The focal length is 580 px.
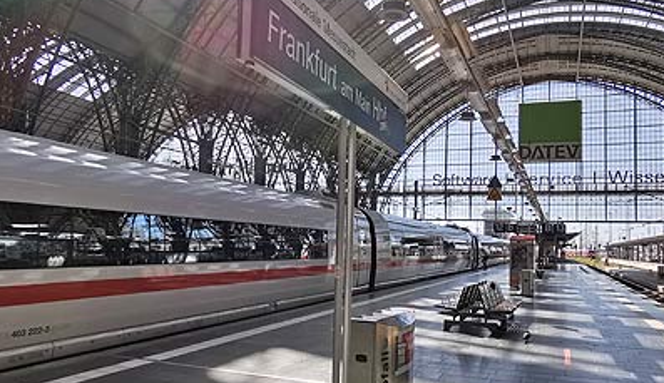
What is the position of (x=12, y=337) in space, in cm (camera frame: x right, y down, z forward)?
(-405, 185, 747)

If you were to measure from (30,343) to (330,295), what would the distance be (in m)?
10.8

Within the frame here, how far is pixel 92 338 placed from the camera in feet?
28.1

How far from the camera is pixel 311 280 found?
53.5ft

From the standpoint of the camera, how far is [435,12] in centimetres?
1125

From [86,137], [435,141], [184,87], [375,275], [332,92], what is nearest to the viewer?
[332,92]

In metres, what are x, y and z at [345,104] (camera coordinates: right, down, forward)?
(0.10, -0.64, 4.29)

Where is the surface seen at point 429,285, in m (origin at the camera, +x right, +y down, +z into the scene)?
(4.20, 4.05, 24.67)

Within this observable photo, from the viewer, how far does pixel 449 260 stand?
3441cm

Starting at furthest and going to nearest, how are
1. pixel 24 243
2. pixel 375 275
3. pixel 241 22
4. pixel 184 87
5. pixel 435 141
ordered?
pixel 435 141 → pixel 184 87 → pixel 375 275 → pixel 24 243 → pixel 241 22

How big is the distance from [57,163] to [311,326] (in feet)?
18.2

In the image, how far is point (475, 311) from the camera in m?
11.3

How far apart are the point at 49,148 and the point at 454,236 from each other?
3009 cm

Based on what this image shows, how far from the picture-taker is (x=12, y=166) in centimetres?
787

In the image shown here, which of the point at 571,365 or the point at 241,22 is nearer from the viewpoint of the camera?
the point at 241,22

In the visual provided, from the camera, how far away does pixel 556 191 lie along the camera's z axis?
60.5m

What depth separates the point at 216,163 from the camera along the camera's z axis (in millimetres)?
34879

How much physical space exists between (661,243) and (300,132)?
2845 centimetres

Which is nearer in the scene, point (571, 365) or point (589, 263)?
point (571, 365)

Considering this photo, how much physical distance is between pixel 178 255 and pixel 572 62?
49179 millimetres

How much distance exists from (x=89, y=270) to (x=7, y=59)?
1191cm

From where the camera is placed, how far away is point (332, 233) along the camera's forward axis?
18.7 meters

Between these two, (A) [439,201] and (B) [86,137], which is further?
(A) [439,201]
